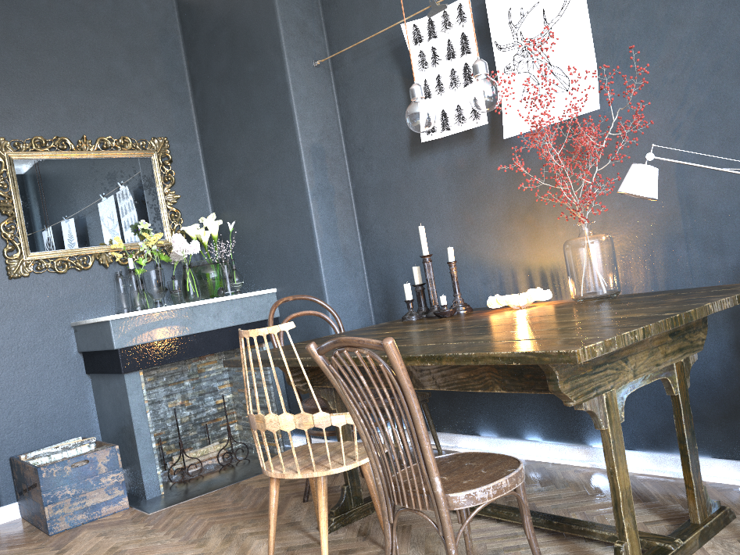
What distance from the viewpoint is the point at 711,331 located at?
2475mm

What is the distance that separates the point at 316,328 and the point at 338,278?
0.31 meters

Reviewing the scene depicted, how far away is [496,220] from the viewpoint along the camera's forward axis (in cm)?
316

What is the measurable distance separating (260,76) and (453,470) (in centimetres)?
279

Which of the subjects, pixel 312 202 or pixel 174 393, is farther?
pixel 174 393

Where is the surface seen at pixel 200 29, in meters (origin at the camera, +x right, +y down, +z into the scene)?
(-1.06, -1.55, 4.38)

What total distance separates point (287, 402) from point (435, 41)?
2208mm

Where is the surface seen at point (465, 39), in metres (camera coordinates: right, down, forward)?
(0.42, -1.04, 3.04)

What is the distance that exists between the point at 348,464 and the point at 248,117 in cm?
253

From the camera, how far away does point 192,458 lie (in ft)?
12.7

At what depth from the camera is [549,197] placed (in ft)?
9.60

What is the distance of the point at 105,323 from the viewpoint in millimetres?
3532

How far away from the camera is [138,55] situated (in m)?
4.37

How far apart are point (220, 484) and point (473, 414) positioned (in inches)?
53.9

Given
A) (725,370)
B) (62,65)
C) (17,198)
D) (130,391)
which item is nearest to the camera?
(725,370)

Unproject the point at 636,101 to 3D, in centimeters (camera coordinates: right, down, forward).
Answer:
(99, -66, 258)

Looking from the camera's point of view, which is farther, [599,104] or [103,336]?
[103,336]

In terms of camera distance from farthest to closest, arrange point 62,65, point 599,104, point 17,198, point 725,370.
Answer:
1. point 62,65
2. point 17,198
3. point 599,104
4. point 725,370

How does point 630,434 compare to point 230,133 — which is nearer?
point 630,434

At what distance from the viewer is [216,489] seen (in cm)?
353

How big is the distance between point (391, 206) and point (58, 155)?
6.34 feet

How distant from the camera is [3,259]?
3765 mm

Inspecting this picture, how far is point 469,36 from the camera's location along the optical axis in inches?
119
